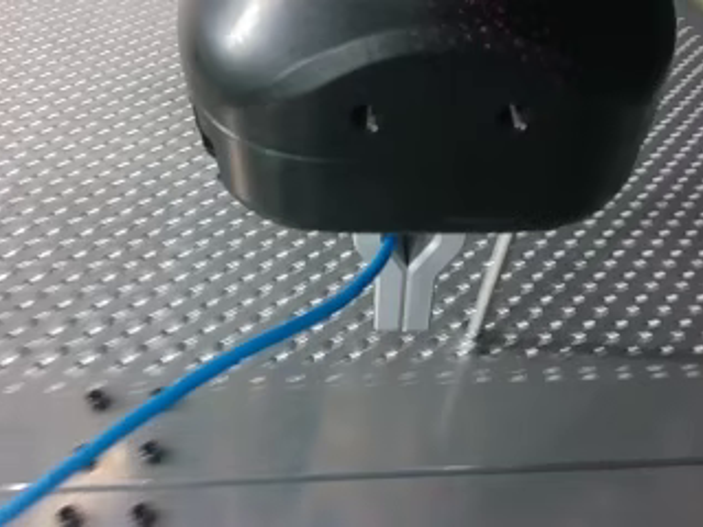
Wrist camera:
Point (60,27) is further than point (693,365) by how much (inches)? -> 9.2 inches
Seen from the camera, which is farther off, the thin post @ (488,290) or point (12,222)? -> point (12,222)
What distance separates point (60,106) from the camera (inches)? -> 20.4 inches
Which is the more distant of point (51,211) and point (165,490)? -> point (51,211)
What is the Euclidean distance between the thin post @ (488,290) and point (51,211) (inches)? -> 11.0 inches
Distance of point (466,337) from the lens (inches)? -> 14.8 inches
